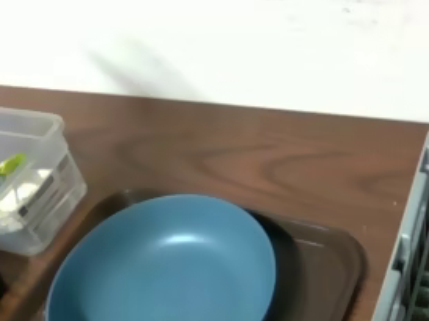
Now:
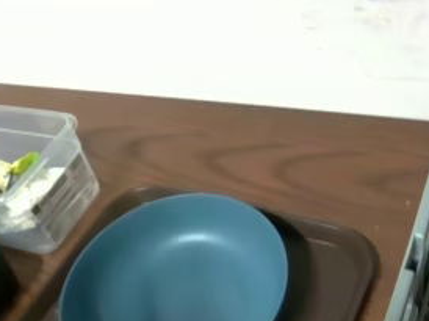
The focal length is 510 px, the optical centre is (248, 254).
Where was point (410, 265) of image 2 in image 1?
[397, 265]
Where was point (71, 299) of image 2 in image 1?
[58, 301]
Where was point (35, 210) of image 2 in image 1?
[22, 212]
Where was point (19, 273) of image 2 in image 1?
[6, 275]
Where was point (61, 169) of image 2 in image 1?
[48, 171]
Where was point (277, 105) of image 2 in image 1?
[265, 106]
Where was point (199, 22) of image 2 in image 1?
[187, 23]
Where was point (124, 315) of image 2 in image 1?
[112, 317]
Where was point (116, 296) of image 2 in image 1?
[104, 298]
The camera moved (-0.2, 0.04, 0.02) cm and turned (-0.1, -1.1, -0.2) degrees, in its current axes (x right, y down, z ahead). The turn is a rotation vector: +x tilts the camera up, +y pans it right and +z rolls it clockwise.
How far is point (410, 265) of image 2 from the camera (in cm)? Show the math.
In image 1: (397, 265)
Lens distortion: small
Corrected for the turn = (397, 265) rotated by (0.1, 1.1, 0.2) degrees = (408, 265)
Disparity in x = 408 - 410 = -2 px, too small to triangulate
Estimated depth: about 34.6 cm
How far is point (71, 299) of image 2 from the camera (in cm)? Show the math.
In image 1: (58, 301)
Lens distortion: small
Corrected for the turn = (58, 301) rotated by (0.1, 1.1, 0.2) degrees = (69, 299)
Disparity in x = 69 - 71 = -2 px, too small to triangulate
Estimated depth: about 45.2 cm
